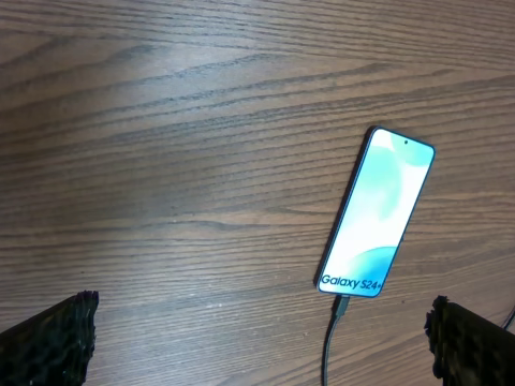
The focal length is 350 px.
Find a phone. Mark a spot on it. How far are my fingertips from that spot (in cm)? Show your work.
Where the fingertips would meet: at (265, 317), depth ≈ 9.5 cm
Phone: at (376, 212), depth ≈ 31.8 cm
Ahead = object depth − fingertip depth = 31.8 − 9.5 = 22.3 cm
Right of the fingertips ≈ 9.8 cm
Down from the fingertips ≈ -1.7 cm
Distance = √(ahead² + right² + down²) = √(22.3² + 9.8² + (-1.7)²) = 24.4 cm
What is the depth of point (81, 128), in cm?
22.5
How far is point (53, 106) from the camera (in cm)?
21.6
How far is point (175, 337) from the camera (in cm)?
29.3
